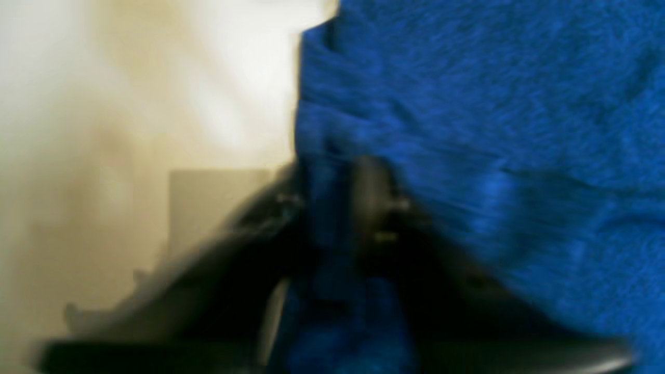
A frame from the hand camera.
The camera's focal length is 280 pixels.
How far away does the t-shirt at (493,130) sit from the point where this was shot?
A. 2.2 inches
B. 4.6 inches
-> B
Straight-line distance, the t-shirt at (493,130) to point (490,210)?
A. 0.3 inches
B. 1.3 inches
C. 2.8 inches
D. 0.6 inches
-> B
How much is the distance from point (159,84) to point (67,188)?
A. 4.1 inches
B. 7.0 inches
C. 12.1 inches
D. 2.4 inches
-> D
